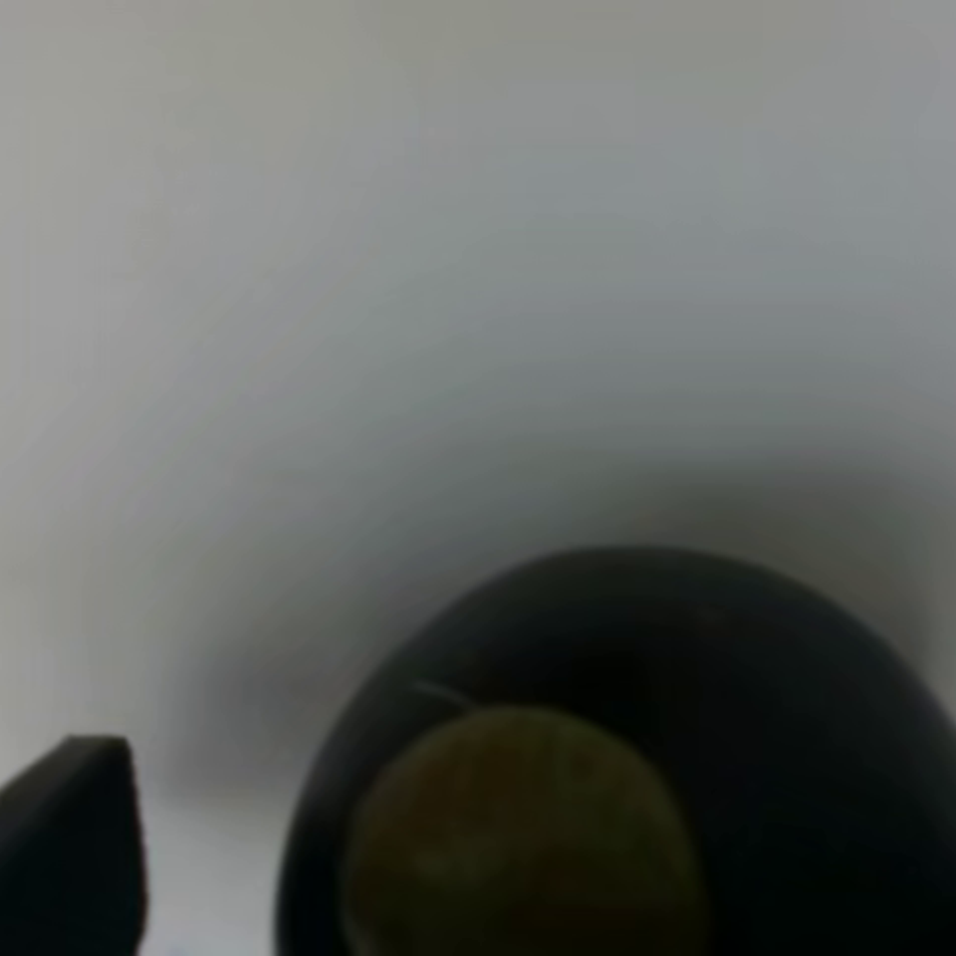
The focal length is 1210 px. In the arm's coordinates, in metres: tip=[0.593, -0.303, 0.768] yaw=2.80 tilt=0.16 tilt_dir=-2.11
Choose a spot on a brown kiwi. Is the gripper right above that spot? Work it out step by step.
Brown kiwi: pixel (568, 855)
Spot straight below the gripper: (537, 784)
Gap right in the image ≈ 0.000 m
Gap up in the image ≈ 0.006 m (as if seen from straight overhead; perspective puts the point's pixel below the landing spot)
Image right, in the arm's axes = (cos(yaw), sin(yaw)) = (cos(2.80), sin(2.80)) = (-0.942, 0.335)
Image up, in the arm's axes = (-sin(yaw), cos(yaw)) = (-0.335, -0.942)
Move = gap right · image right + gap up · image up = 0.000 · (-0.942, 0.335) + 0.006 · (-0.335, -0.942) = (-0.002, -0.006) m
Target = tip + move = (0.593, -0.303) + (-0.002, -0.006) = (0.591, -0.309) m
Length of the move = √((-0.002)² + (-0.006)²) = 0.006 m
Lined up (within 0.02 m)? 0.006 < 0.02, so yes
